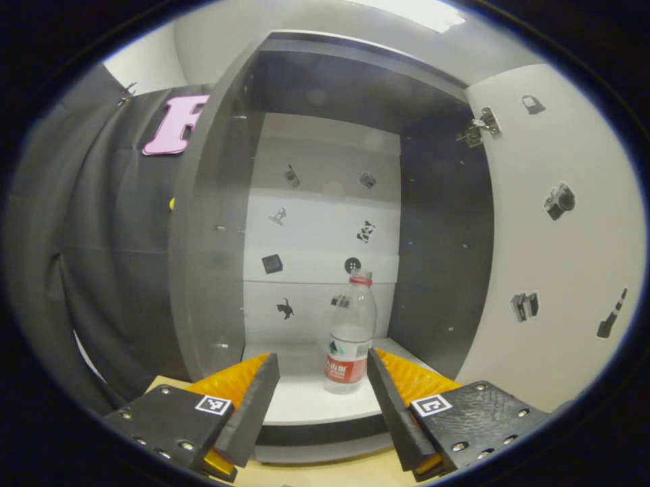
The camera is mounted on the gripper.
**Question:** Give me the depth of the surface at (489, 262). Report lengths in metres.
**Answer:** 0.250

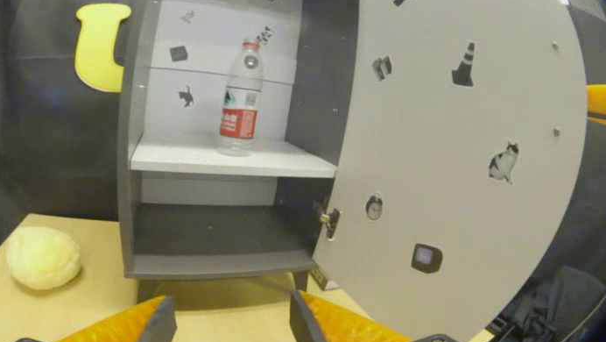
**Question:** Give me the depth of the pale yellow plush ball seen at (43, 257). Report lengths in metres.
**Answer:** 0.340

